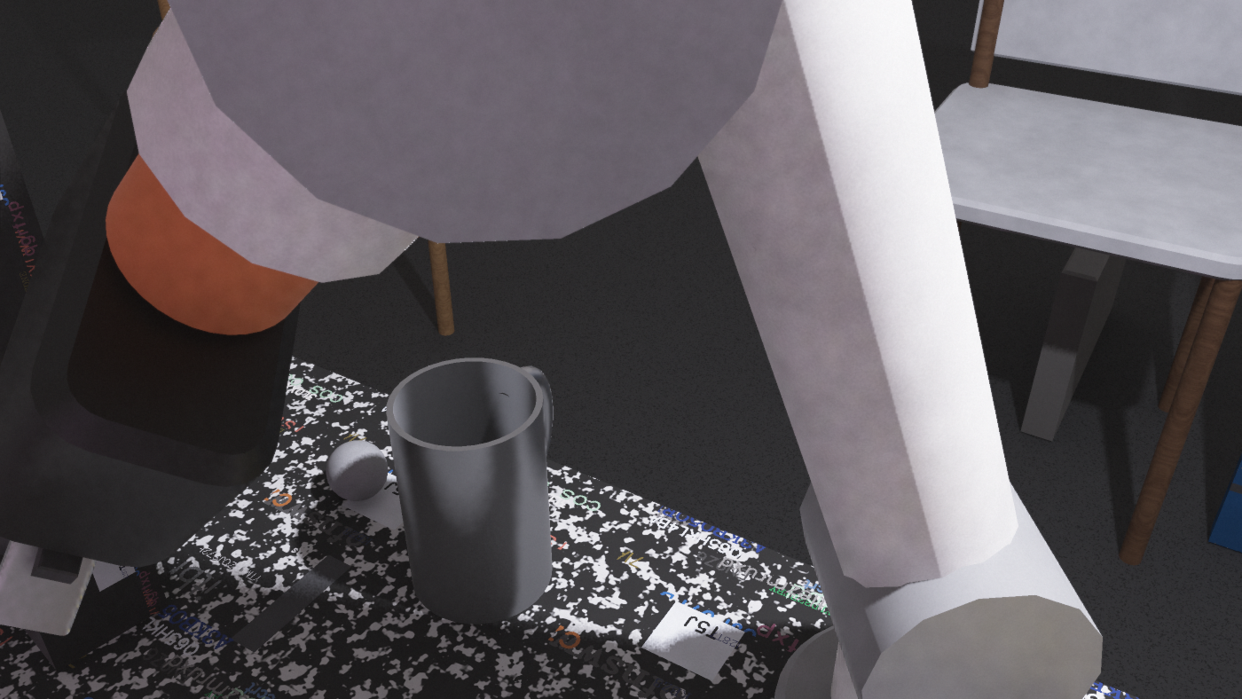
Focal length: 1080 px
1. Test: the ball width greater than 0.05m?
no
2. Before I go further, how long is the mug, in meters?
0.125
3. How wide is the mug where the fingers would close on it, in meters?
0.067
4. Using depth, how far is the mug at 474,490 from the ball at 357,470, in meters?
0.123
